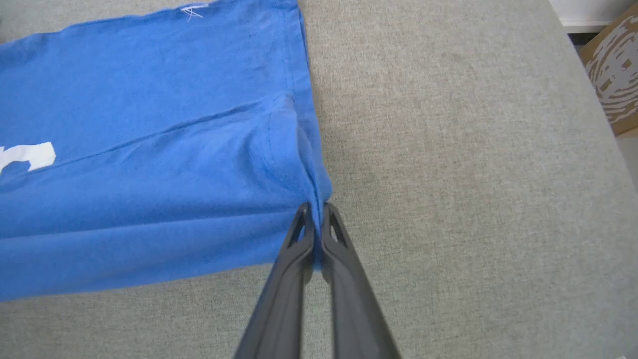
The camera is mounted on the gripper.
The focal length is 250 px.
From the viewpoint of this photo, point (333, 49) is 19.7 centimetres away.
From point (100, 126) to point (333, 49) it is 18.6 centimetres.
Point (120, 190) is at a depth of 16.2 centimetres.
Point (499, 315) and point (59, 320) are 29.9 centimetres apart.
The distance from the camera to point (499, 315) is 15.3 centimetres.
